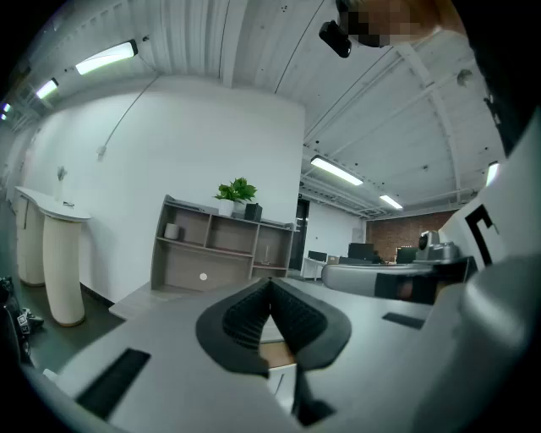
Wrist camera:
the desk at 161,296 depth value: 0.536 m
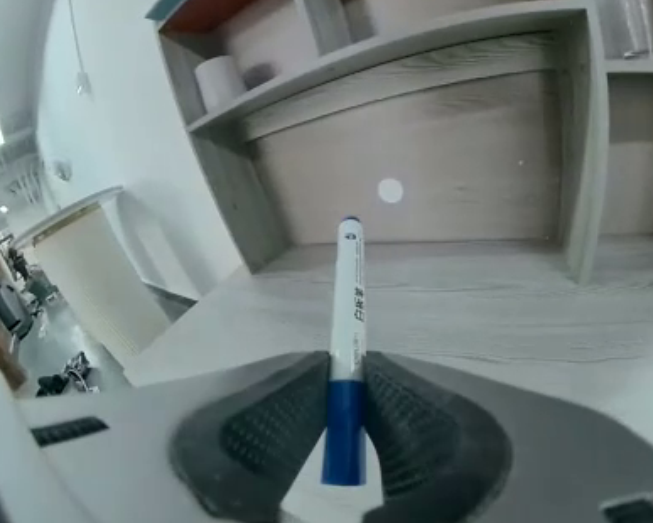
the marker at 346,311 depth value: 0.126 m
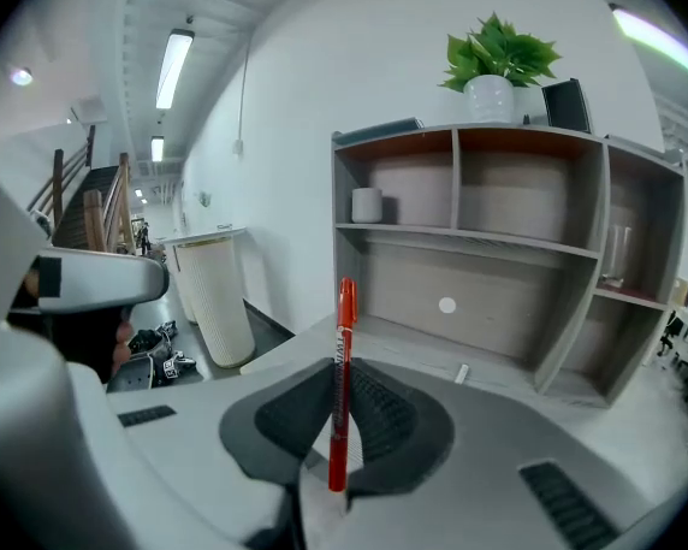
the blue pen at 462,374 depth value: 0.369 m
